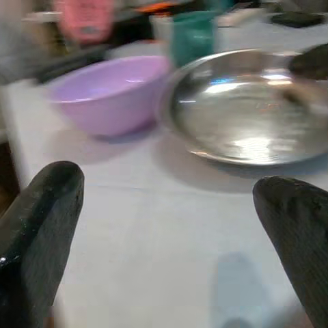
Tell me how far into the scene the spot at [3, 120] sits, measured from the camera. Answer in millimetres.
Approximately 455 mm
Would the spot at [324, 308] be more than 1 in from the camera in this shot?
Yes
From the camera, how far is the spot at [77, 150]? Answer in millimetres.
Approximately 318 mm
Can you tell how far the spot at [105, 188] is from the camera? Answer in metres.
Approximately 0.247 m
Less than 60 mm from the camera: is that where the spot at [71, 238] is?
No
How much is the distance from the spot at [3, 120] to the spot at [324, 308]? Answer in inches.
Approximately 19.9 in
